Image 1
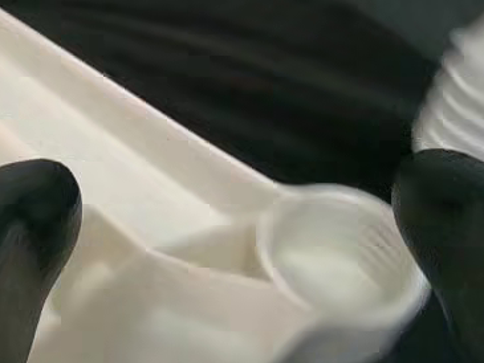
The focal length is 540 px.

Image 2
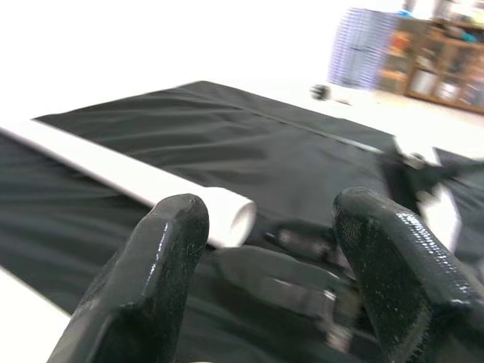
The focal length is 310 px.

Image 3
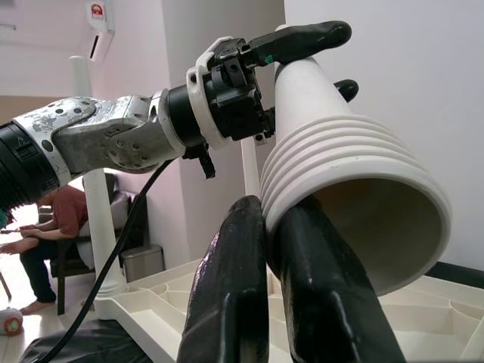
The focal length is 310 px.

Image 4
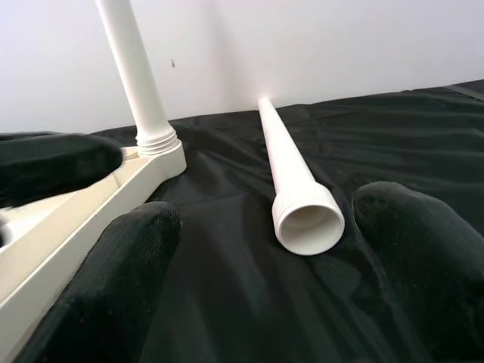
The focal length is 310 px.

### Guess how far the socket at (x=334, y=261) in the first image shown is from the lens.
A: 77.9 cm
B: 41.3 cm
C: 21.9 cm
C: 21.9 cm

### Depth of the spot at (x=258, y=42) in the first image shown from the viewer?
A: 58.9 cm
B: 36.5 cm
B: 36.5 cm

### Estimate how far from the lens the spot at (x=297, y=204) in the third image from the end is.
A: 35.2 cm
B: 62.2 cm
A: 35.2 cm

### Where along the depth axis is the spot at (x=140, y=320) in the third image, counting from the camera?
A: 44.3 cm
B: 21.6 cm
A: 44.3 cm

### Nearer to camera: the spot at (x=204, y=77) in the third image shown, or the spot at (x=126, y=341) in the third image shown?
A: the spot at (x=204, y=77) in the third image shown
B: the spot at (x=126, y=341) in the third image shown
A: the spot at (x=204, y=77) in the third image shown

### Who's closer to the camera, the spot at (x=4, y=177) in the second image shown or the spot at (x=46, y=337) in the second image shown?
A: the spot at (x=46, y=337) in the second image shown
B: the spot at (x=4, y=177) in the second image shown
A: the spot at (x=46, y=337) in the second image shown

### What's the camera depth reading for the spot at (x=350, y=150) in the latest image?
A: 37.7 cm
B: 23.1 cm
A: 37.7 cm

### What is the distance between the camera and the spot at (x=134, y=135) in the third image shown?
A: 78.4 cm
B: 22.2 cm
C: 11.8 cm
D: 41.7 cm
B: 22.2 cm

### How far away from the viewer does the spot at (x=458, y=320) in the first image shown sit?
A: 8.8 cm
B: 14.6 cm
A: 8.8 cm

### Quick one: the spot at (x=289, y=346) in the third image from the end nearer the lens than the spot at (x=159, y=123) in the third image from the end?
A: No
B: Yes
B: Yes

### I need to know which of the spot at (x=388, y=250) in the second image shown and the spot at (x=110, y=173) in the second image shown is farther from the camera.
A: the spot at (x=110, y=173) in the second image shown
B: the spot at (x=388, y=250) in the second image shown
A: the spot at (x=110, y=173) in the second image shown

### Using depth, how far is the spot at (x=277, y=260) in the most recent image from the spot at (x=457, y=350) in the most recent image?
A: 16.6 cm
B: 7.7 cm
A: 16.6 cm

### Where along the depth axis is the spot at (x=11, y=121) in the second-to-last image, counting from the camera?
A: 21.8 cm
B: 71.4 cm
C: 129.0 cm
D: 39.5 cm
A: 21.8 cm

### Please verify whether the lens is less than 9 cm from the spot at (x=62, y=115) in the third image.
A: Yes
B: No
B: No

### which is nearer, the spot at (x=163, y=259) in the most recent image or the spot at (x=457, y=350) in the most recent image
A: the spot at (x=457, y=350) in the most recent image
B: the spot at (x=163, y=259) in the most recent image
A: the spot at (x=457, y=350) in the most recent image

